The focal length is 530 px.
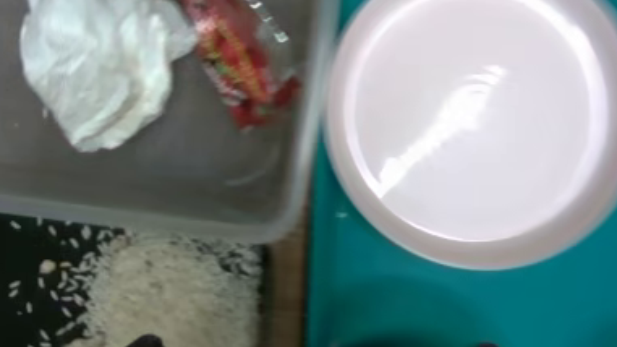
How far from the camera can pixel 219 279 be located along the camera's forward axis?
32.8cm

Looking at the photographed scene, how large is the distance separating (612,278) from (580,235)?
4.7cm

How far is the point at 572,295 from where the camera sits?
12.83 inches

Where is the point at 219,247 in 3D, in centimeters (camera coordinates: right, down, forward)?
(-5.5, 4.6, 32.8)

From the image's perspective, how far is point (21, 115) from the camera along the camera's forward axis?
1.076 ft

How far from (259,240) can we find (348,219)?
0.357ft

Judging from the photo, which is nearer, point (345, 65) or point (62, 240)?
point (345, 65)

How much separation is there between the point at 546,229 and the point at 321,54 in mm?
186

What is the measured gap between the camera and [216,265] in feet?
1.076

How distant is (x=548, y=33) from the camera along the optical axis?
1.031ft

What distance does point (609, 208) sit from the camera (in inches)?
12.06

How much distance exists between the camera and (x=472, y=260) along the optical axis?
31.0 cm

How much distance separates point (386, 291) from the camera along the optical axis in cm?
32.8

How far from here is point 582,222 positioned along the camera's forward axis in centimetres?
30.8

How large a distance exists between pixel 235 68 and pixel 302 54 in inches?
1.56

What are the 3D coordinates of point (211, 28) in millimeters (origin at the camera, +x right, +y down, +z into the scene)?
(-54, -81, 296)

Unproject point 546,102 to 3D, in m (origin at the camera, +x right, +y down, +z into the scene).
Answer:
(0.146, -0.043, 0.318)

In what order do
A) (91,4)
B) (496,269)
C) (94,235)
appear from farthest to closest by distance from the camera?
(94,235), (496,269), (91,4)

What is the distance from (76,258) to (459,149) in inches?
9.70

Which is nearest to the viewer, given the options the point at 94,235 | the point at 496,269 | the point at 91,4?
the point at 91,4

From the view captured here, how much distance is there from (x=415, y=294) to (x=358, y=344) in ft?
0.156

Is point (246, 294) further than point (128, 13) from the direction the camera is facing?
Yes
